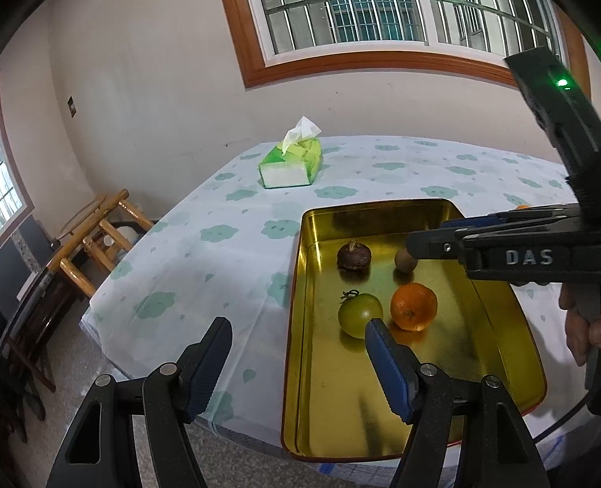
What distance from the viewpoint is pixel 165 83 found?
0.895m

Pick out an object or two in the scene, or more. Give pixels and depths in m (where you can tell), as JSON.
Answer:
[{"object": "green tissue pack", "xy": [292, 165], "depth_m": 0.413}, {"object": "cloud-print tablecloth", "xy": [202, 243], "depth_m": 0.347}, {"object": "small brown fruit", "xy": [405, 261]}, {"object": "green tomato", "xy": [358, 314], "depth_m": 0.173}, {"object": "dark water chestnut", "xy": [353, 255]}, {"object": "gold metal tray", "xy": [502, 337]}]

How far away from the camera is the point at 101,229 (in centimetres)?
59.2

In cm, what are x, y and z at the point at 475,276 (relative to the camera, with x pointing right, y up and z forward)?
(7.4, -1.3, 8.1)

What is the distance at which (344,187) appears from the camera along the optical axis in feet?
1.311

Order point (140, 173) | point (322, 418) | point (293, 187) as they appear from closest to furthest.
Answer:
point (322, 418), point (293, 187), point (140, 173)

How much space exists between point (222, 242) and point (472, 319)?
1.071 feet

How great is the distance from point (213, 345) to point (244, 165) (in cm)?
58.2

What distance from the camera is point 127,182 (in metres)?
1.505

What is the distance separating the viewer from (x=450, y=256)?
123mm

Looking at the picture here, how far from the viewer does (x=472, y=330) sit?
0.163 metres

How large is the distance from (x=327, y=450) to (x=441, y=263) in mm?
213

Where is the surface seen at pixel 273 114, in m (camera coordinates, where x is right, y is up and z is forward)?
(-0.110, 0.536, 0.890)

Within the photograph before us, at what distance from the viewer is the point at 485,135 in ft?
2.048

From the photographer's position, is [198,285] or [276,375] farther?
[198,285]

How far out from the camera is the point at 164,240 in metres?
0.384

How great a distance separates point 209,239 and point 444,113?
85.2cm

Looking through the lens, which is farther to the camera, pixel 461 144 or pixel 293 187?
pixel 461 144
